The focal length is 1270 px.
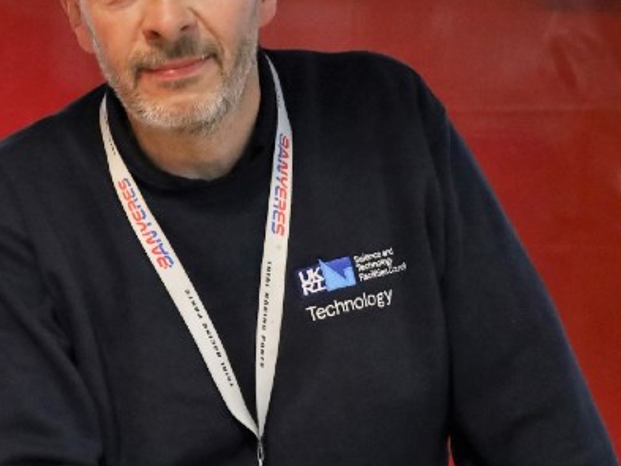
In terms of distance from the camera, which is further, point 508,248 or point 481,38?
point 481,38

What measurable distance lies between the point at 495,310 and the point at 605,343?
52.4 inches

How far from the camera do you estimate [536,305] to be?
57.2 inches

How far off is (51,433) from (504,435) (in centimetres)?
51

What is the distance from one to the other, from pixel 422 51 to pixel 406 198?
1230 millimetres

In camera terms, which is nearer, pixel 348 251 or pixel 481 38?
pixel 348 251

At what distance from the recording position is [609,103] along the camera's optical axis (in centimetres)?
266

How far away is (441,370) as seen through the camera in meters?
1.46

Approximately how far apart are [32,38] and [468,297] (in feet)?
4.99

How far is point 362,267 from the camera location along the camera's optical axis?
1467 millimetres

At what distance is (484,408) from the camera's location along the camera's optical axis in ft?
4.74

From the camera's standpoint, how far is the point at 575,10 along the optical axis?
2641 mm

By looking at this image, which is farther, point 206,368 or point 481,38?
point 481,38

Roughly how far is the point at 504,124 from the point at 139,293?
54.8 inches

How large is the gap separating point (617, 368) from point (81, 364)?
157 centimetres

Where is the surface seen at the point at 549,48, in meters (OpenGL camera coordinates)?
(0.49, 0.38, -2.66)

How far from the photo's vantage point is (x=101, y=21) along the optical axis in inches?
57.5

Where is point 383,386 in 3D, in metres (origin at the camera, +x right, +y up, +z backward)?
(0.08, -0.17, -1.44)

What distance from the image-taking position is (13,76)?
2686 mm

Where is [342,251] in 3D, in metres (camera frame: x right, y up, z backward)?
(0.04, -0.02, -1.47)

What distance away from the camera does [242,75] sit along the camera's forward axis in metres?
1.48
